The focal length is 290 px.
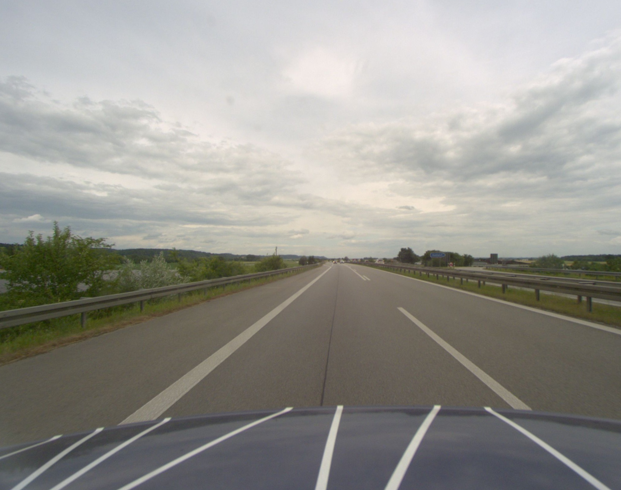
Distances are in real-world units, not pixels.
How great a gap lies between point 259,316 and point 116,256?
8.40 meters

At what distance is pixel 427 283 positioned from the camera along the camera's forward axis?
57.2ft

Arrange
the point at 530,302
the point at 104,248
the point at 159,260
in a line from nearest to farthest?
the point at 530,302, the point at 104,248, the point at 159,260

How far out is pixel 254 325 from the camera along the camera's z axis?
7.54 metres

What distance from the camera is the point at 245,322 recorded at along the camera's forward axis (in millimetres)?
8008

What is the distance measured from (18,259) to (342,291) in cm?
1189

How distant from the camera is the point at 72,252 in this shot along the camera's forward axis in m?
11.7

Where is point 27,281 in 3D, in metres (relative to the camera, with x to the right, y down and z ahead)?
(-9.42, 1.26, 10.76)

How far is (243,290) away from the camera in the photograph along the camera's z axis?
15712 millimetres

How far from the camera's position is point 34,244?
36.5 feet

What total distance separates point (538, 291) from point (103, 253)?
53.0 ft

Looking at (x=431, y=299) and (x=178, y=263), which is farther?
(x=178, y=263)

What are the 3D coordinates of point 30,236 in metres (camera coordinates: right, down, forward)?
(-9.56, -0.26, 11.12)

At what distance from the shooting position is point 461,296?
11.4 meters

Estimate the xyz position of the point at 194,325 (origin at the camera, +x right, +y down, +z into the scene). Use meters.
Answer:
(-2.99, 2.14, 7.79)

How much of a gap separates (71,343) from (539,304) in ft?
42.8

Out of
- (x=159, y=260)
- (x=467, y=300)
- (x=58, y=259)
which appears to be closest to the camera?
(x=467, y=300)

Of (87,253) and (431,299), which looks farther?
(87,253)

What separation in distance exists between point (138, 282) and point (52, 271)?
410 cm

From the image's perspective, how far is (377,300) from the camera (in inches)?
442

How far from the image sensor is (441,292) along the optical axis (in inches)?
516

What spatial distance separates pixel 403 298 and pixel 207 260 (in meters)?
16.8

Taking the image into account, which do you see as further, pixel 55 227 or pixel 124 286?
pixel 124 286
